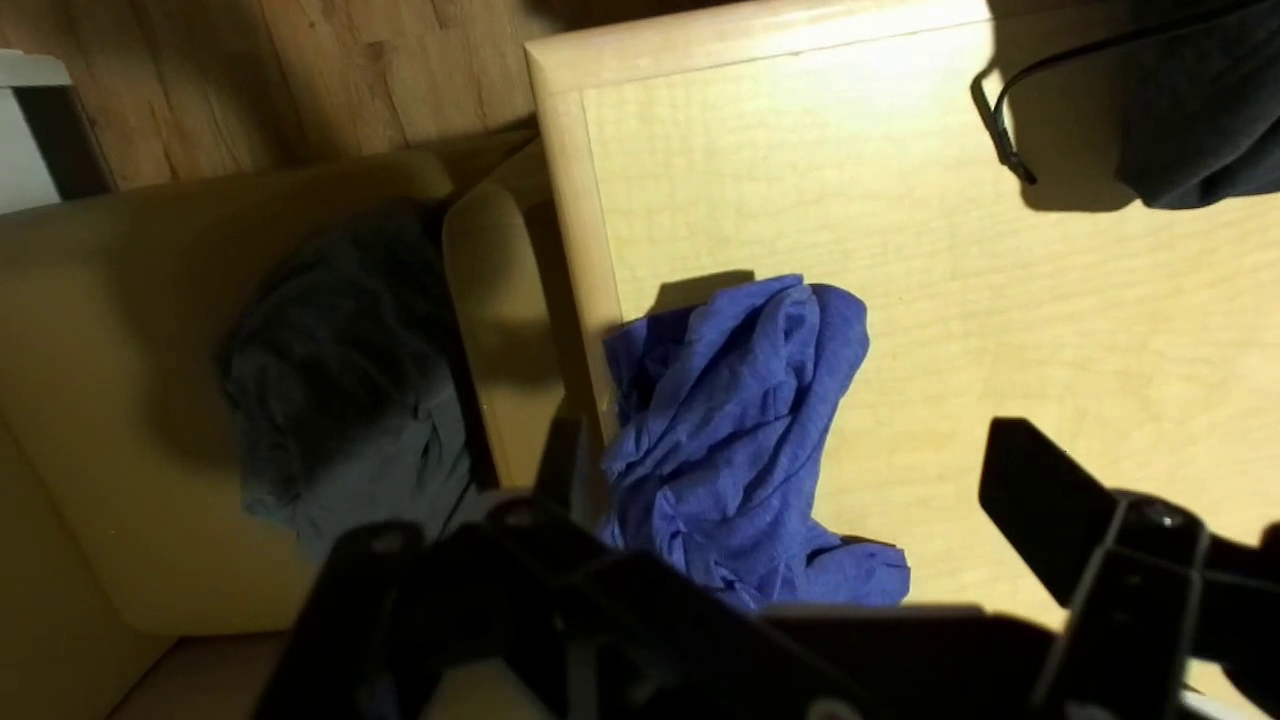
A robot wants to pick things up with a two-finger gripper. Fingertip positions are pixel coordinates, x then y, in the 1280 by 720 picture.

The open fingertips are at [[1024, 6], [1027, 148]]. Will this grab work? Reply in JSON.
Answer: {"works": false, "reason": "misses"}

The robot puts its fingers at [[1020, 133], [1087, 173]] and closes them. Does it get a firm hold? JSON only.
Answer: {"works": false, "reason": "misses"}

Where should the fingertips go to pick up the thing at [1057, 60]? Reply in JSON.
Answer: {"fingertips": [[985, 130], [1082, 25]]}

